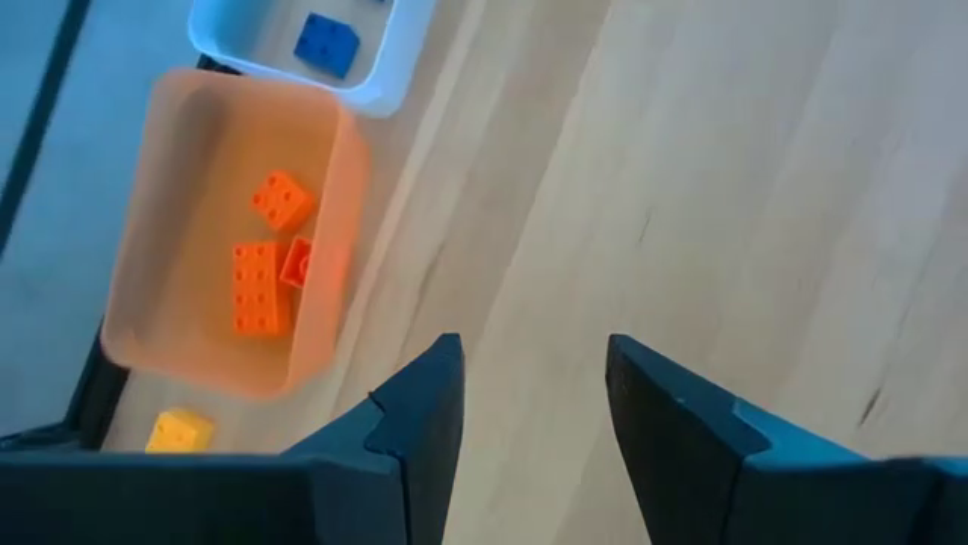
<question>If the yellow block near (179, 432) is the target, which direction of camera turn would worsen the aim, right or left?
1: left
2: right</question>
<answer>2</answer>
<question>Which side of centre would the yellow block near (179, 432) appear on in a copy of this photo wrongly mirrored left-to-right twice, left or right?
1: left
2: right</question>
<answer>1</answer>
